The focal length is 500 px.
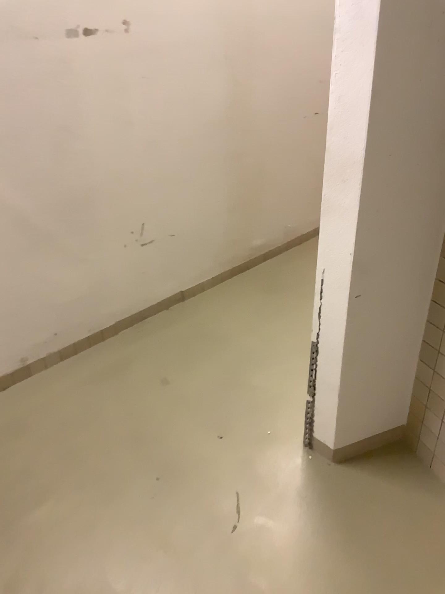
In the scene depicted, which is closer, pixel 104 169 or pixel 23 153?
pixel 23 153

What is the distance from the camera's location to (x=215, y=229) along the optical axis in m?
2.79

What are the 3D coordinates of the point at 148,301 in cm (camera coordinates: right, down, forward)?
(-38, 6, 260)

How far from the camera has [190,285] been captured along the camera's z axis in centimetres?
279

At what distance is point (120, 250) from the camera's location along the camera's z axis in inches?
92.8

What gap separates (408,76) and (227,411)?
4.43 ft

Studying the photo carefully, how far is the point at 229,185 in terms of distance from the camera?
9.00 ft

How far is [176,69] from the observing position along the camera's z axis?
2223mm

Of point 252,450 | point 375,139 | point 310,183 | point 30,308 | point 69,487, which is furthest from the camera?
point 310,183

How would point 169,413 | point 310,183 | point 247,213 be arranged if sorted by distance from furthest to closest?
point 310,183 > point 247,213 > point 169,413

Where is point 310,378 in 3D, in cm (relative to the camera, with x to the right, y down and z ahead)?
(30, 30, 168)

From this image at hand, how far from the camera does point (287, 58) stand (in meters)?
2.70

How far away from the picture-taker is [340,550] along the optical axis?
57.7 inches

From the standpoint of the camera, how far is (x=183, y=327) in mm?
2531

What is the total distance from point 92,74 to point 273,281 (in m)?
1.50

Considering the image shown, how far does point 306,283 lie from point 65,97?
1.63m

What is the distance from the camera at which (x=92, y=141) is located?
6.73 feet

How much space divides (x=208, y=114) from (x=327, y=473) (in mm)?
1727

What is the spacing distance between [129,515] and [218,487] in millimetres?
298

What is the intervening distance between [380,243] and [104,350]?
1.48m

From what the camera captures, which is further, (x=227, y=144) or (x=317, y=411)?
(x=227, y=144)

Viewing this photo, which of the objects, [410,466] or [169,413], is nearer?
[410,466]

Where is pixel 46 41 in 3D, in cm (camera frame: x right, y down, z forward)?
(-63, -90, 179)
